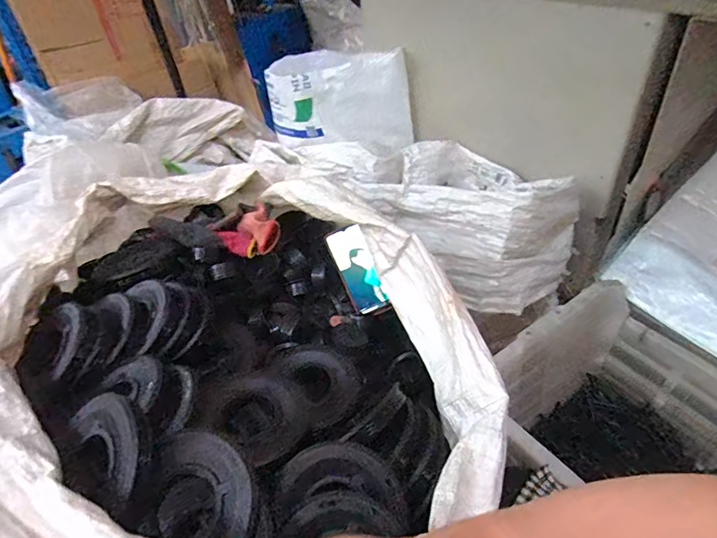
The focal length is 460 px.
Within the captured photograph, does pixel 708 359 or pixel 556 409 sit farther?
pixel 556 409

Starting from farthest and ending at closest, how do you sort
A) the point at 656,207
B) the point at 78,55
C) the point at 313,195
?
the point at 78,55 > the point at 656,207 > the point at 313,195

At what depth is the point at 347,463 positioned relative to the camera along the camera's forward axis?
0.467 meters

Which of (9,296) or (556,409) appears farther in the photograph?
(556,409)

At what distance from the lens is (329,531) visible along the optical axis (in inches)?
16.97

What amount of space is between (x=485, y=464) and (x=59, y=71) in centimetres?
206.5

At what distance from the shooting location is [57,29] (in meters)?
1.757

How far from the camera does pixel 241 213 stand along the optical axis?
0.815m

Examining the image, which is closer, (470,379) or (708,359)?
(470,379)

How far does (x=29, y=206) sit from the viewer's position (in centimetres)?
96.9

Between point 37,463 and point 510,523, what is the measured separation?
1.251 ft

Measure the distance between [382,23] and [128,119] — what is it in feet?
2.760

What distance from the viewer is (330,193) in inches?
29.08

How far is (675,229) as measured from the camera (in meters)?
0.975

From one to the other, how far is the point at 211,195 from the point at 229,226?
0.076m

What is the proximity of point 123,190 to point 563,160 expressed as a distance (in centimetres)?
97.3

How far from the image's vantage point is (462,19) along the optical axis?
1157 mm

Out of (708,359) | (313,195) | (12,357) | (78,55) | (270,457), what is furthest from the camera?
(78,55)

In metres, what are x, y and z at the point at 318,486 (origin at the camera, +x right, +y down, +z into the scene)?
(-0.040, 0.216, 0.458)

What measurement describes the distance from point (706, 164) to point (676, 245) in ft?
0.678

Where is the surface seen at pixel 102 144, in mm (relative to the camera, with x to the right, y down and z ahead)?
(-567, -276, 1024)

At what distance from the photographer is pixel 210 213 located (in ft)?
2.939

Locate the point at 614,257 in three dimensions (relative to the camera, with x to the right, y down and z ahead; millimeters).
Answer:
(551, -24, 992)
